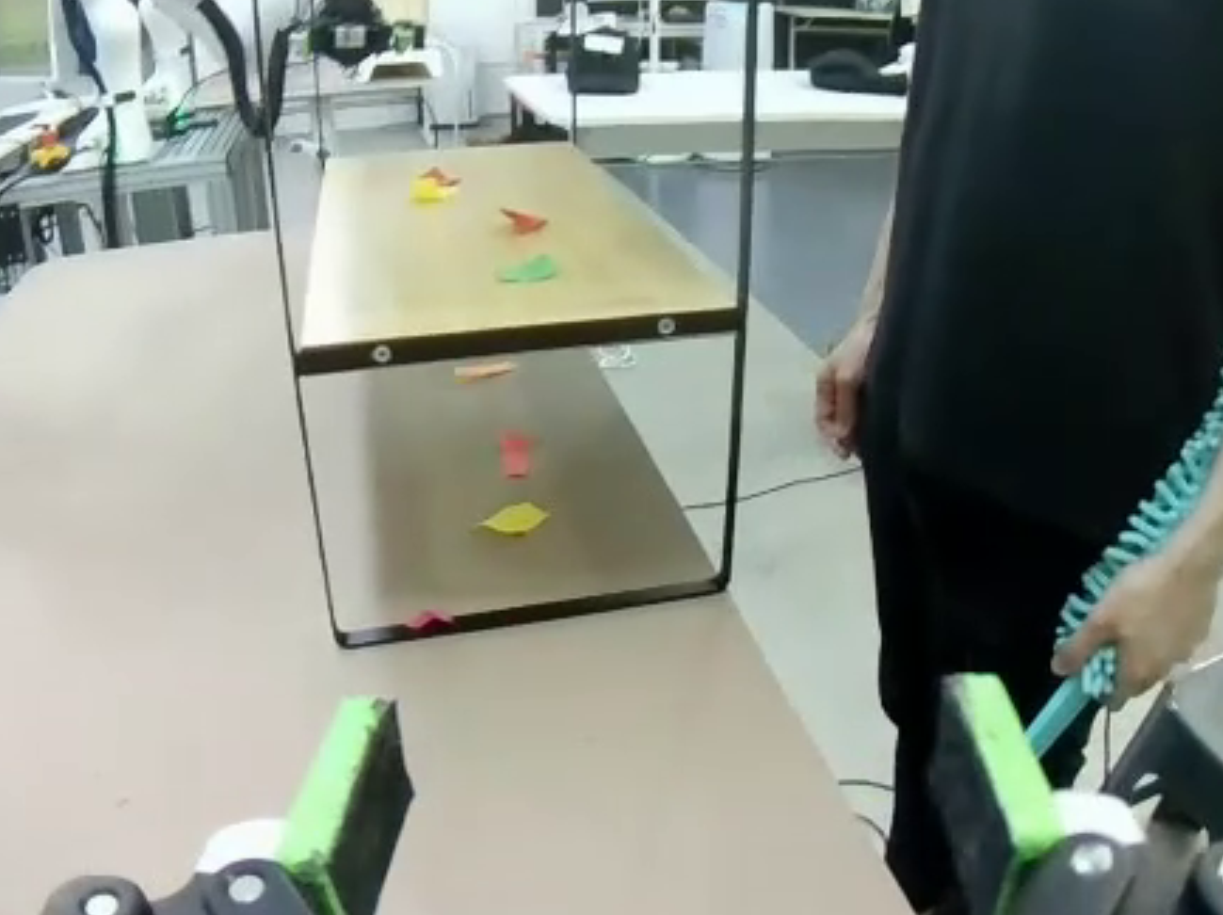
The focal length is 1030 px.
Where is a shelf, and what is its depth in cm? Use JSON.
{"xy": [515, 306], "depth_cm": 44.8}
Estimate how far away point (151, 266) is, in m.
1.13
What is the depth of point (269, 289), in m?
1.00
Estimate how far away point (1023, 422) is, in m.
0.62
